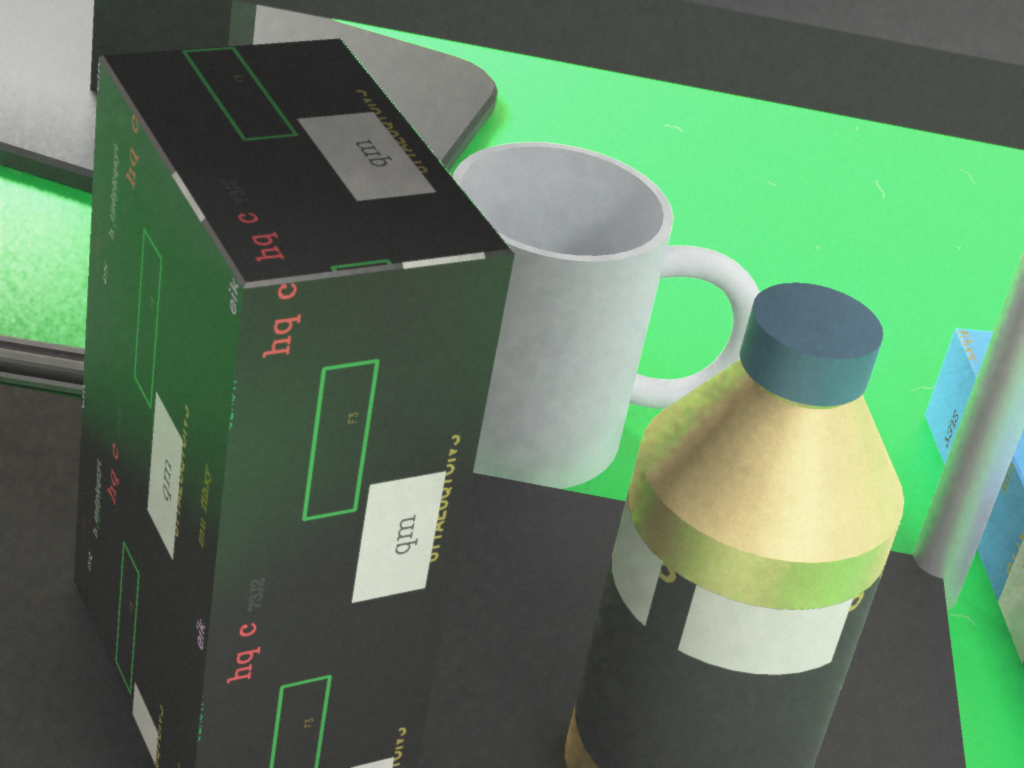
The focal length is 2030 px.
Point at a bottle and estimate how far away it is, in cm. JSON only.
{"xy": [745, 552], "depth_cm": 45.5}
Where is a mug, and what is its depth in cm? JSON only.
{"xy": [580, 306], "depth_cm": 60.5}
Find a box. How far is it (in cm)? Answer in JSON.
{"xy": [276, 404], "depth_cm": 42.1}
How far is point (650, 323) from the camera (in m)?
0.734
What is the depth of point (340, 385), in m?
0.426
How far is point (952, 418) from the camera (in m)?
0.688
